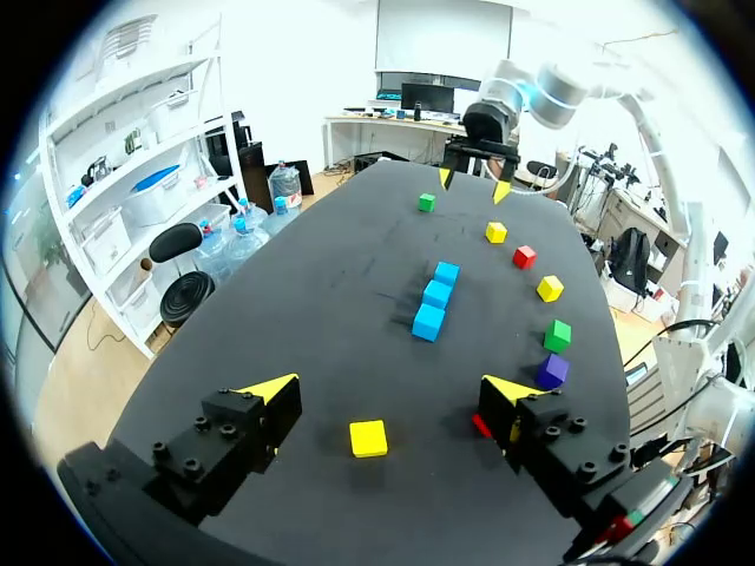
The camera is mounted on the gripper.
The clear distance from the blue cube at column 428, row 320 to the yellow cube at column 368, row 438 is 4.7 inches.
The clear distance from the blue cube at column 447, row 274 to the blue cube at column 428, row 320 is 2.2 inches.
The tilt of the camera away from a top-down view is 46°.
